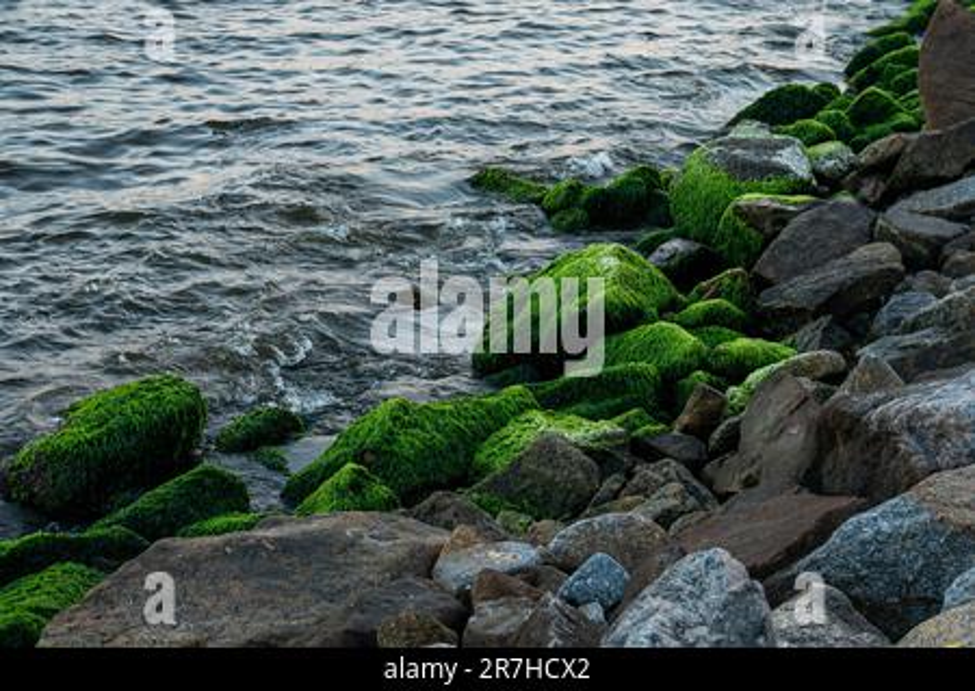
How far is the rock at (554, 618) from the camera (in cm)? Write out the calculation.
Edges: (519, 629), (604, 628)
Physical span: about 28.9 cm
Apparent span = sqrt((604 - 519)^2 + (629 - 628)^2) = 85 px
Focal length: about 1350 px
Distance from the camera = focal length * physical span / apparent span = 1350 * 28.9 / 85 = 459.0 cm
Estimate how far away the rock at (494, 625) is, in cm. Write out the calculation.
Edges: (462, 645), (535, 602)
Physical span: about 30.5 cm
Apparent span = sqrt((535 - 462)^2 + (645 - 602)^2) = 85 px
Distance from the camera = focal length * physical span / apparent span = 1350 * 30.5 / 85 = 484.4 cm
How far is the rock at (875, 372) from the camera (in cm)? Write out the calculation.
Edges: (839, 389), (903, 379)
Physical span: about 31.6 cm
Apparent span = sqrt((903 - 839)^2 + (389 - 379)^2) = 65 px
Distance from the camera = focal length * physical span / apparent span = 1350 * 31.6 / 65 = 656.3 cm
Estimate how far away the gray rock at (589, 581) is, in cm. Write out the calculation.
Edges: (568, 603), (614, 558)
Physical span: about 24.6 cm
Apparent span = sqrt((614 - 568)^2 + (603 - 558)^2) = 64 px
Distance from the camera = focal length * physical span / apparent span = 1350 * 24.6 / 64 = 518.9 cm
